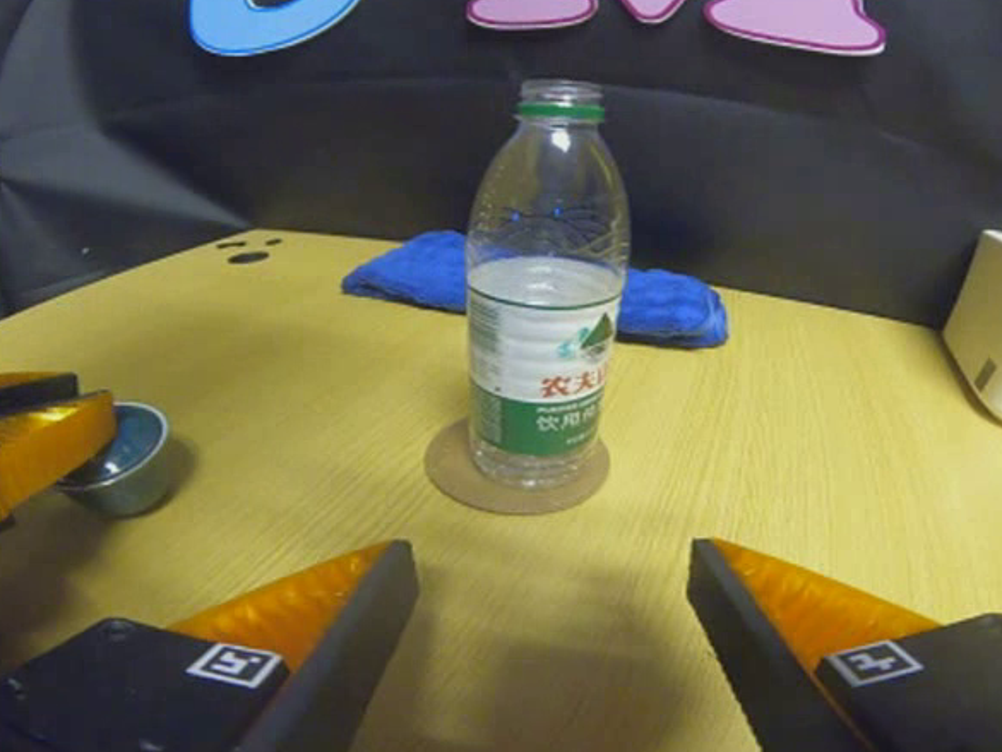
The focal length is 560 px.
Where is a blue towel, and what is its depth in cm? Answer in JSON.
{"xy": [667, 307], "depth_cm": 40.6}
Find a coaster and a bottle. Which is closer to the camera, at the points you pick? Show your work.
Coaster: pixel (454, 475), depth ≈ 27.1 cm
Bottle: pixel (545, 235), depth ≈ 18.9 cm
Comparison: 18.9 < 27.1
Closer to the camera: bottle
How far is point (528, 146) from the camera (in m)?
0.177
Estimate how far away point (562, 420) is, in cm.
24.0
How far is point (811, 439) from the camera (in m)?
0.311
